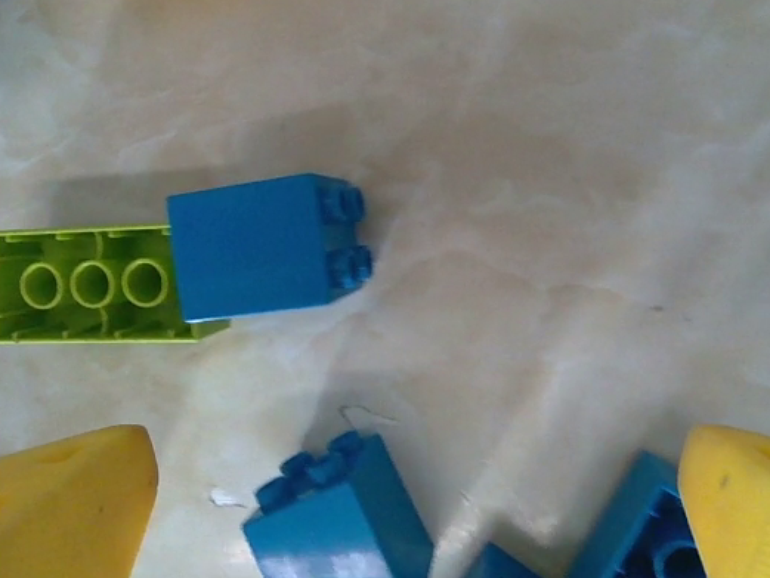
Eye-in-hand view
> Tap the blue brick at 640,543 on its side nearest the blue lego at 269,244. Does it scoot left or right as the camera sees it?
Right.
> If you swept your eyes up from the bottom edge of the picture, which of the blue brick at 640,543 or the blue lego at 269,244 would you come to first?
The blue brick.
> If the blue brick at 640,543 should be pushed away from the blue lego at 269,244, do the fingers go on its right or left side in the camera image?
Left.
> Rotate this image 180 degrees: would the blue lego at 269,244 then appear lower than the blue brick at 640,543?
Yes.
